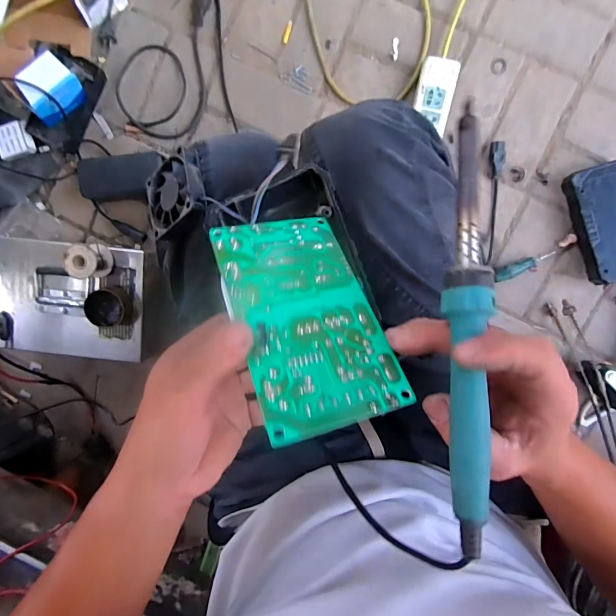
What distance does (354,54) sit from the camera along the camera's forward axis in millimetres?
687

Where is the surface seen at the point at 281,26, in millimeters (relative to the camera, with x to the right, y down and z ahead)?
(-46, -491, 687)

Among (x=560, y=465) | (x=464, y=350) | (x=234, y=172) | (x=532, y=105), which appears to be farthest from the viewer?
(x=532, y=105)

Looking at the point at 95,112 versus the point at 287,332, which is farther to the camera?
the point at 95,112

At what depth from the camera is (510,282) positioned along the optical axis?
2.348 ft

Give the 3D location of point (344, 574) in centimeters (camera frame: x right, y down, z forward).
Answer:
(2.6, 18.9, 27.9)

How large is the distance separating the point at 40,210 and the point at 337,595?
804 millimetres

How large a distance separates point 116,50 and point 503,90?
2.241ft

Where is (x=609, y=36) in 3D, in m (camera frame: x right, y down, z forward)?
(0.500, -0.449, 0.651)

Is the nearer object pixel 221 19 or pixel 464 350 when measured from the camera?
pixel 464 350

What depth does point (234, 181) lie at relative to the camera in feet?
1.06

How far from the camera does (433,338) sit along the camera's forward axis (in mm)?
221

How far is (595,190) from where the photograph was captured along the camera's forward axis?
2.101 feet

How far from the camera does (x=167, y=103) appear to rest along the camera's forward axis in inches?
28.17

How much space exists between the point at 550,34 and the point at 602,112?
0.16 metres

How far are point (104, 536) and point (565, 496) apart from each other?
30.2cm

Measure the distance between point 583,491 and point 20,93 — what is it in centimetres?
87.9

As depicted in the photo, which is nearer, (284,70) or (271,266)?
(271,266)

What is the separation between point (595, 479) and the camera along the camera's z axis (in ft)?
0.89

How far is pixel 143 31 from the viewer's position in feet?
2.30

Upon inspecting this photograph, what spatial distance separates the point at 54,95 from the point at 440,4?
660 millimetres

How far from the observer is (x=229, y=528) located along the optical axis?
41.3 cm

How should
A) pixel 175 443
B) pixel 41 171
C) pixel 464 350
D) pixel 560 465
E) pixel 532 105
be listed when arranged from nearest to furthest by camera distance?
pixel 464 350, pixel 175 443, pixel 560 465, pixel 532 105, pixel 41 171
